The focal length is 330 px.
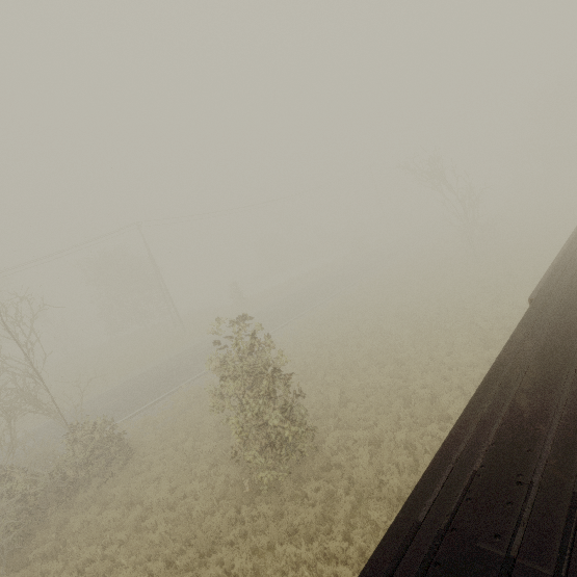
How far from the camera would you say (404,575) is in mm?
2573

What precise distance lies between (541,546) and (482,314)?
17296 millimetres

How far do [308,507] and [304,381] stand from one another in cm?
829

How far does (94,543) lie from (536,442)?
1396 centimetres

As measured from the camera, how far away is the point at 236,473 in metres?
12.4

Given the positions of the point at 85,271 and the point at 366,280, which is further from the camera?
the point at 85,271

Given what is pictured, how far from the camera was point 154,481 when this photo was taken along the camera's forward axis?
13912mm

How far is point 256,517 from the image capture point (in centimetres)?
1041

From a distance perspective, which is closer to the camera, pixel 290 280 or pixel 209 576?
pixel 209 576

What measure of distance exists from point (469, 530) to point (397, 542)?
63 cm

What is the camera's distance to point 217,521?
9971 mm

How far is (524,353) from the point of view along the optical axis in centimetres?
474

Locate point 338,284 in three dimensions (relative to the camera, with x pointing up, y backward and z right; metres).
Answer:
(0.35, -34.00, 5.21)

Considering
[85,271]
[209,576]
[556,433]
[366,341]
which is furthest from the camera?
[85,271]

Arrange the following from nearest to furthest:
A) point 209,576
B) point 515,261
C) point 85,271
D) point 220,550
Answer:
1. point 209,576
2. point 220,550
3. point 515,261
4. point 85,271

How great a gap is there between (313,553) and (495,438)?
7.38 m

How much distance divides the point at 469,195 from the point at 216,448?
2612 cm

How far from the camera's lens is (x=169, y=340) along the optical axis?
33.9 meters

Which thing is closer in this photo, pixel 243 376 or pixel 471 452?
pixel 471 452

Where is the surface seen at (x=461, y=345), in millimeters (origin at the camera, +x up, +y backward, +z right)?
(-2796, -15591, 8365)
